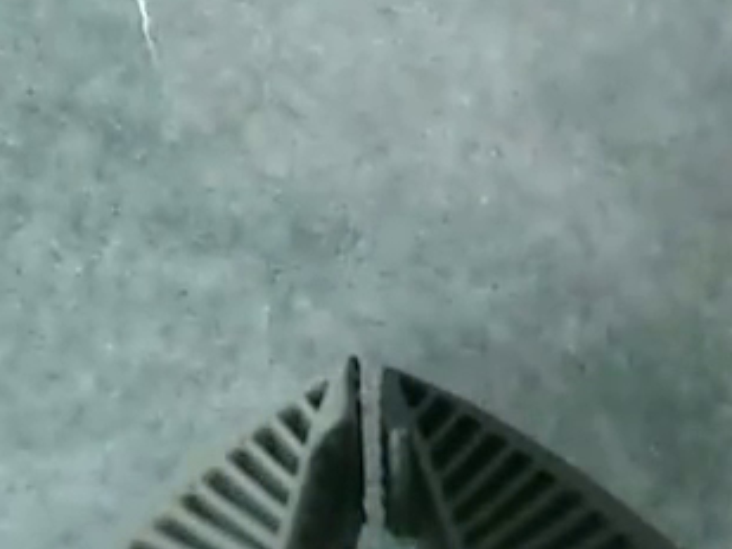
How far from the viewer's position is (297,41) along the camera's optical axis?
6.48 inches

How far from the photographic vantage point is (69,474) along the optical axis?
0.152 meters

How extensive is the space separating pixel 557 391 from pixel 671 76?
54mm

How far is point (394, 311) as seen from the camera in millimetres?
158

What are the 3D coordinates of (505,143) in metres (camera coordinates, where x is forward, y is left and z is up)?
(0.164, -0.022, 0.020)

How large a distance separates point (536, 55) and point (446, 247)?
0.035 meters

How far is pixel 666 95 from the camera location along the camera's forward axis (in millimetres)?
167

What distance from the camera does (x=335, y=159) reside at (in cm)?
16.2

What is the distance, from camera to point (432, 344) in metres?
0.158

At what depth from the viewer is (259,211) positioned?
0.160 meters

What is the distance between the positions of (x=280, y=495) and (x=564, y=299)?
0.067 meters

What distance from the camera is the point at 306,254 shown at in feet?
0.522

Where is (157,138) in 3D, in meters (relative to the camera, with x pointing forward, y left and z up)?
(0.161, 0.031, 0.020)

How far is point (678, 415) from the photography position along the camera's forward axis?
0.518 ft

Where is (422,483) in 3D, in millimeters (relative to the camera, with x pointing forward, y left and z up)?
(112, -6, -22)

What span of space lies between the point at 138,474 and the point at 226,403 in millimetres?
15

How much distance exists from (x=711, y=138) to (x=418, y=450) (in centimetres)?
8.2
